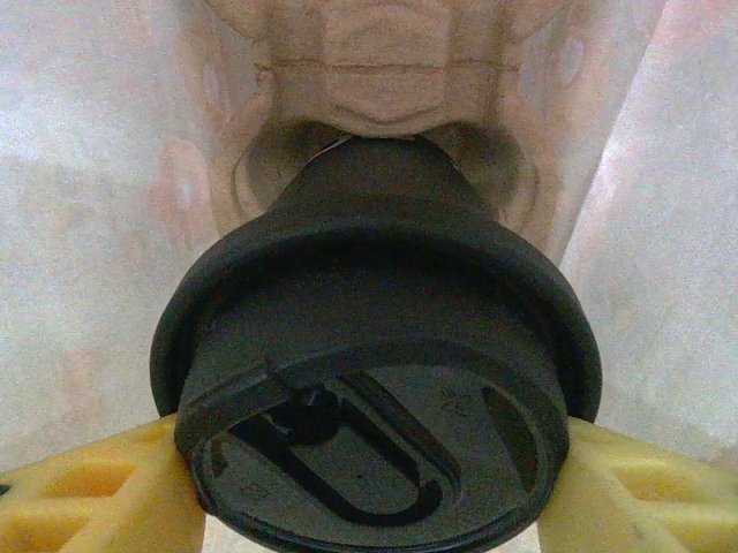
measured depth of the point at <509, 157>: 5.3 inches.
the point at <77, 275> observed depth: 8.3 inches.
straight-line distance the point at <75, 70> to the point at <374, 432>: 6.6 inches.
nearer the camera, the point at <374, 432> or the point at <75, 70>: The point at <374, 432>.
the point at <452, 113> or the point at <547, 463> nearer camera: The point at <547, 463>.
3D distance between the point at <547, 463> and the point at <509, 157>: 3.5 inches.
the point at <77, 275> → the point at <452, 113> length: 7.3 inches.
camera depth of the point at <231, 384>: 2.6 inches.
